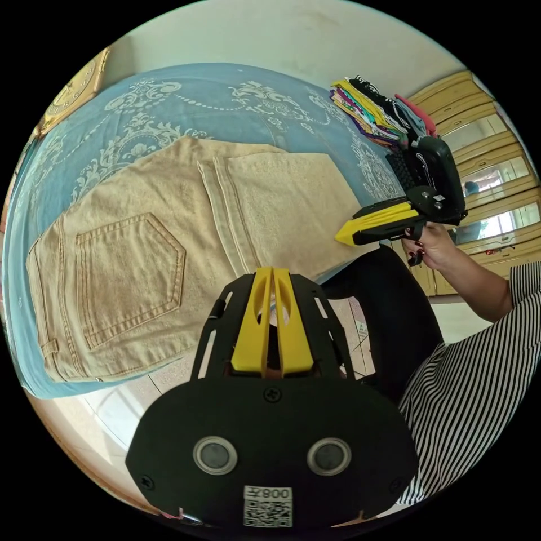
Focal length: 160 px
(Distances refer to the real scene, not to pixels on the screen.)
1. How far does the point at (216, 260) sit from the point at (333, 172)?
22.7 inches.
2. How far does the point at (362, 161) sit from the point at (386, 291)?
31.9 inches.
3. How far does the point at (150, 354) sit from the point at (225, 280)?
8.8 inches.
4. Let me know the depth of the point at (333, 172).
21.3 inches.
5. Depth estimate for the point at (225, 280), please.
13.4 inches.
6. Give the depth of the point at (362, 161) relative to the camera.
29.4 inches.
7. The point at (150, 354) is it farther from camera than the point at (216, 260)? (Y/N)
N.
